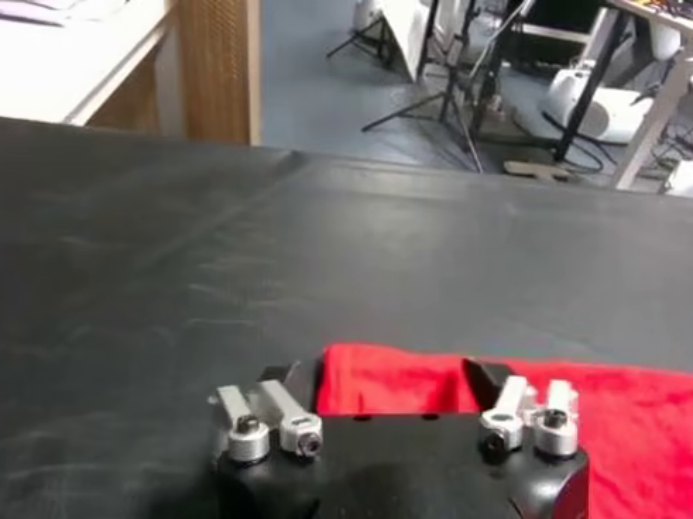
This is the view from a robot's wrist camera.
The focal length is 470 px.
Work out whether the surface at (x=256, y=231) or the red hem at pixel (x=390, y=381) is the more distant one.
the surface at (x=256, y=231)
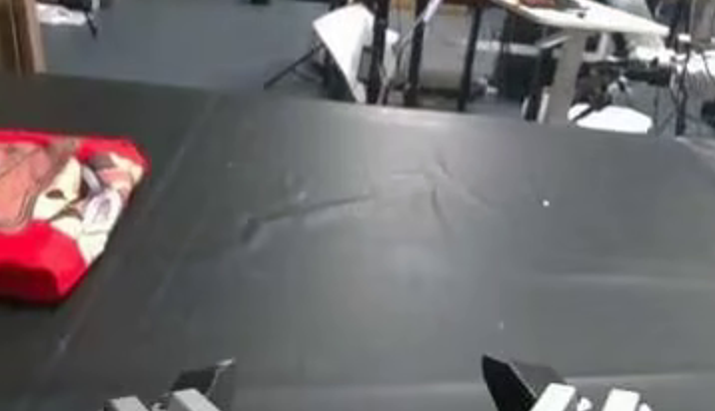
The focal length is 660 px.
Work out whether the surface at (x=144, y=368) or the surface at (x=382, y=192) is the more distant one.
the surface at (x=382, y=192)
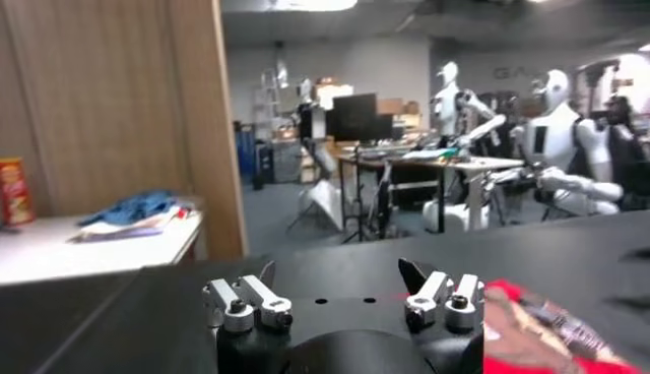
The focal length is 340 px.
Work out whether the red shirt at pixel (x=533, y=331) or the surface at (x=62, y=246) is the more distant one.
the surface at (x=62, y=246)
